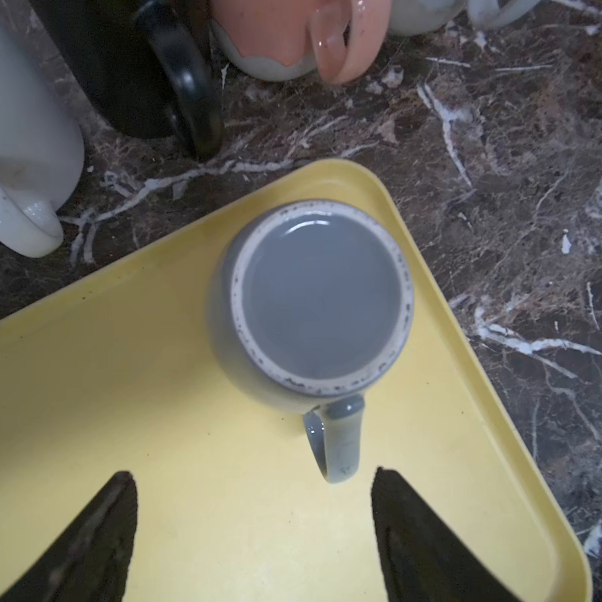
Prompt: One statement says the black mug is right of the image centre; another says it is left. Which should be accepted, the second or the first?
Response: The second.

Prompt: If this photo were flipped left to right, which half would the handle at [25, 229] appear in, left or right?
Response: Right.

Prompt: Poking the black mug so it moves away from the image's vertical centre line: right or left side?
Response: Right.

Prompt: Trimming the picture strip by strip from its bottom, does the handle survive longer than the black mug?
Response: No.

